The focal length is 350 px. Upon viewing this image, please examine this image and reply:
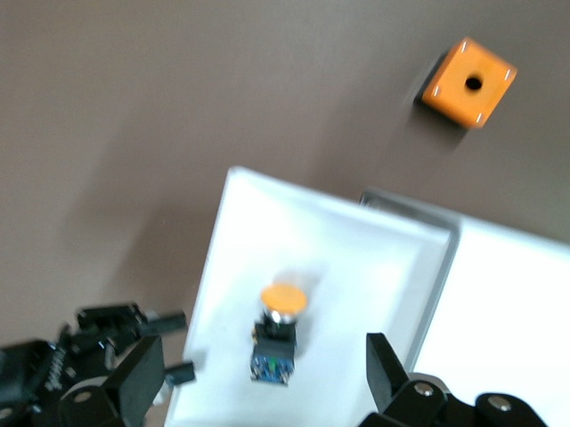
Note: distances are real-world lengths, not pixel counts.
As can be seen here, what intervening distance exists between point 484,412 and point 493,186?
1.604 ft

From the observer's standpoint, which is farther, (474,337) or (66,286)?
(66,286)

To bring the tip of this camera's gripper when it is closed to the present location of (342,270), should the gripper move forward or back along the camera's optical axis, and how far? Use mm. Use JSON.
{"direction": "forward", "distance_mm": 140}

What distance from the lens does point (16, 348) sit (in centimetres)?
31.0

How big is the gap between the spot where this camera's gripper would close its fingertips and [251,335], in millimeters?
165

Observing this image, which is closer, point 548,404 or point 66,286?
point 548,404

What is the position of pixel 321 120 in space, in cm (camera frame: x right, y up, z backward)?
(4.8, 13.3, -48.5)

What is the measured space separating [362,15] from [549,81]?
27.5cm

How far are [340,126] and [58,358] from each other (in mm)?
422

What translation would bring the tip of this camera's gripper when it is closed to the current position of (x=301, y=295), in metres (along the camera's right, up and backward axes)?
(0.024, -0.012, -0.141)

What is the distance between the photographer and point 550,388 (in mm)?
256

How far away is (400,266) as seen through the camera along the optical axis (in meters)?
0.295

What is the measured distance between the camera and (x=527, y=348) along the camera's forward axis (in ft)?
0.808

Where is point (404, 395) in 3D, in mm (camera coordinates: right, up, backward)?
(35, -54, -101)

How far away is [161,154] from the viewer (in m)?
0.496

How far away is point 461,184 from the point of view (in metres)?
0.500

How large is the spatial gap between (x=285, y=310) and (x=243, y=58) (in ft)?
1.146

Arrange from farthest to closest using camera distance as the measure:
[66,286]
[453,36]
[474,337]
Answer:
[66,286], [453,36], [474,337]

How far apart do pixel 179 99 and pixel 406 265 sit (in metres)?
0.376

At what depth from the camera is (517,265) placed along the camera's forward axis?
0.754 ft

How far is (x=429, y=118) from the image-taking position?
1.580ft

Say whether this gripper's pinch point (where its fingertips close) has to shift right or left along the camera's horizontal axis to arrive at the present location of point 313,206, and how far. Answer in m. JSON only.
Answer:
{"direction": "right", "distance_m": 0.032}

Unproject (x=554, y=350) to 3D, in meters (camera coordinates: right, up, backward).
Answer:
(0.194, -0.098, -0.248)

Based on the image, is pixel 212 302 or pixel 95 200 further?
pixel 95 200

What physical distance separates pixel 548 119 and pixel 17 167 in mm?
769

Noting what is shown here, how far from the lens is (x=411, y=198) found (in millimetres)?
505

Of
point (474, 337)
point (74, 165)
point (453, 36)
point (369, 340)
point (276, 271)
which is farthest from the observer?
point (74, 165)
